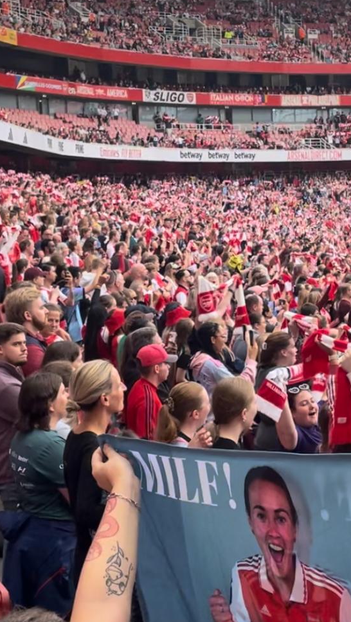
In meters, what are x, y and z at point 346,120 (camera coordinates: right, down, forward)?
(11.86, -13.25, 62.81)

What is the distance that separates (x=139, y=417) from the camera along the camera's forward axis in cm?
584

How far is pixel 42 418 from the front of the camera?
15.5 feet

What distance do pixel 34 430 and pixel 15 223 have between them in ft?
48.6

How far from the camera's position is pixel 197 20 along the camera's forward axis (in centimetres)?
6634

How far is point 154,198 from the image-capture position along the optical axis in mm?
42112

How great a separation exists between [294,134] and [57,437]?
58359 mm

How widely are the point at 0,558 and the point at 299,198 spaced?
46919 mm

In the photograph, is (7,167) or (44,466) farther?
(7,167)

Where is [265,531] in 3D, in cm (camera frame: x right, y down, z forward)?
(23, 57, 243)

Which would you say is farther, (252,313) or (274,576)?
(252,313)

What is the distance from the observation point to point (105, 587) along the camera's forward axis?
2.42 meters

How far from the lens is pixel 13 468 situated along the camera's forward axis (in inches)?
184

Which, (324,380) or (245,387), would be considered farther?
(324,380)

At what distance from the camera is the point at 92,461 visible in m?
2.83

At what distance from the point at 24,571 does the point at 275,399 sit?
2.31 meters

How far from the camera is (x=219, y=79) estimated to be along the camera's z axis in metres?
63.7

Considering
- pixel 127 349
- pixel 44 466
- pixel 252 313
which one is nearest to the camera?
pixel 44 466

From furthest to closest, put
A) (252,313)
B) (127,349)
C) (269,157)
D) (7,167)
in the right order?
1. (269,157)
2. (7,167)
3. (252,313)
4. (127,349)

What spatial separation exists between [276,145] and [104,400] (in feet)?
188

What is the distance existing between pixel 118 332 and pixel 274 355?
2.05 metres

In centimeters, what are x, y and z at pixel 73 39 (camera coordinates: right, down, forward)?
(-634, -1685, 5647)

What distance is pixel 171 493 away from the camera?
2614mm
